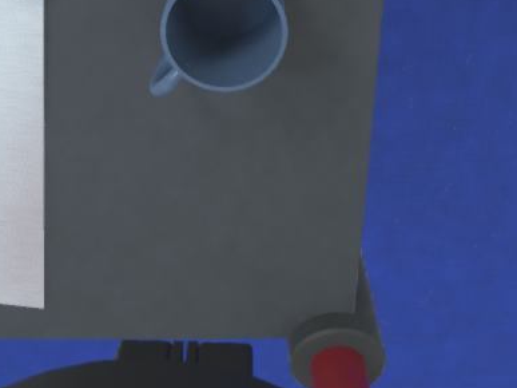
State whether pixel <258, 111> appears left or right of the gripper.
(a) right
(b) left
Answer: a
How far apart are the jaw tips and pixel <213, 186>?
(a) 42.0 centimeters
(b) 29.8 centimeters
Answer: a
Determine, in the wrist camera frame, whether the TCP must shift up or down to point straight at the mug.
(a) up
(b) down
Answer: a
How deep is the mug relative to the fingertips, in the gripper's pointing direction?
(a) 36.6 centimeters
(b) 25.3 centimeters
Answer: a
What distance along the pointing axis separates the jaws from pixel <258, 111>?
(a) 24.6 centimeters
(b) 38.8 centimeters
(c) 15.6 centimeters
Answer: b
